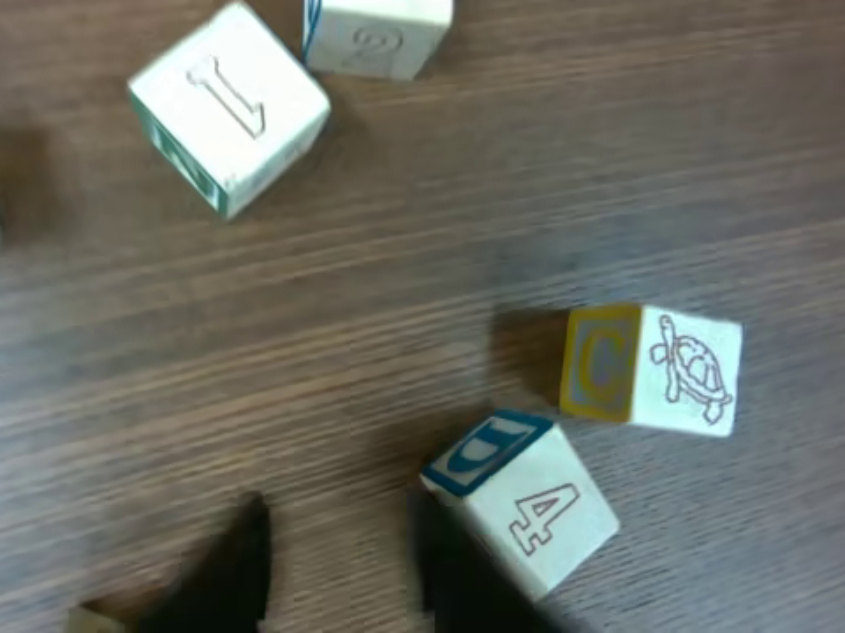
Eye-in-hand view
Is the tool tip left of the pale wooden cube at (509, 477)?
1) No
2) Yes
Answer: 2) Yes
What advance is still needed to bring the fingertips level with the pale wooden cube at (509, 477)?
1) 29 mm
2) 212 mm
3) 56 mm
4) 109 mm
Answer: 1) 29 mm
How far to the side of the end effector does the cream cube at (372, 37) lie (millimetres)?
Answer: 6 mm right
In this camera frame, is the cream cube at (372, 37) above or below where the gripper is pointing, i.e. should it move up or down?
1) up
2) down
Answer: 1) up
Does the TCP fall short of the cream cube at (372, 37) after 33 mm along its heading?
1) No
2) Yes
Answer: 2) Yes
